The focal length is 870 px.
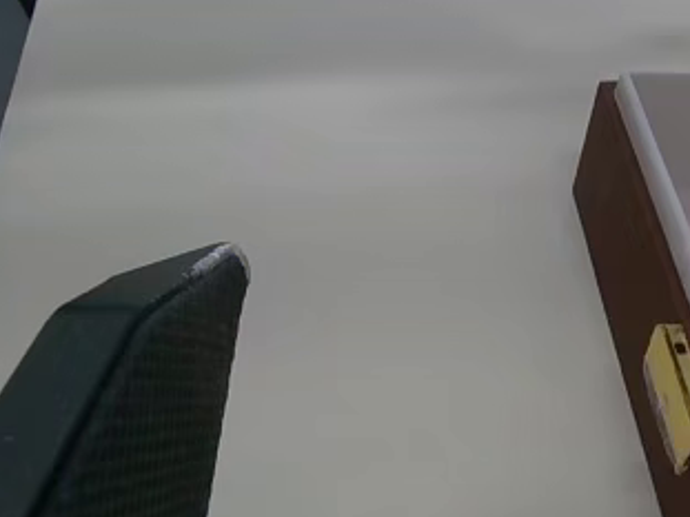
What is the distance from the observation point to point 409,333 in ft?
0.934

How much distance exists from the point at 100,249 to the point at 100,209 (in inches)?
0.77

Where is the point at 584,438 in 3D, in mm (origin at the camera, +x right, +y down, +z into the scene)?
(72, 54, 257)

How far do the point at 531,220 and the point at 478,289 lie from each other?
0.130 ft

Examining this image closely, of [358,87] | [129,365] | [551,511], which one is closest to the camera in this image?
[129,365]

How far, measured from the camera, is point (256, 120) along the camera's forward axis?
35.6cm

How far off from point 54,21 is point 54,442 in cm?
37.3

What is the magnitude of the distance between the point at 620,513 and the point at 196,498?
18.4cm

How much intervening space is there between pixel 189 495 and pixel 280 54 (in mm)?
319

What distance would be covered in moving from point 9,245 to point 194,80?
10.4 cm

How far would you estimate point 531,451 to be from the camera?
255 millimetres

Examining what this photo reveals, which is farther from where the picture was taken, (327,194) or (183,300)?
(327,194)

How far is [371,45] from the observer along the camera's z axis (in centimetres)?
38.9

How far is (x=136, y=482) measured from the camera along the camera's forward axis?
0.075m

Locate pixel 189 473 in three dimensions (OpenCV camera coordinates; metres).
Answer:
(-0.014, 0.020, 0.087)

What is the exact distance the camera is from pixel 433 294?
29.5 cm

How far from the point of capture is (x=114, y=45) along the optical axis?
1.281 feet

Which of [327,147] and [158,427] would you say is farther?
[327,147]

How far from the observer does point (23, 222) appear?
1.059 ft

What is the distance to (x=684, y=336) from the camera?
0.226 meters

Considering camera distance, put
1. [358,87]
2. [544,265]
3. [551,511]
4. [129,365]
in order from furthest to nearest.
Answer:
[358,87] > [544,265] > [551,511] > [129,365]

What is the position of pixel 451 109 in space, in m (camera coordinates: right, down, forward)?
(0.044, -0.062, 0.359)
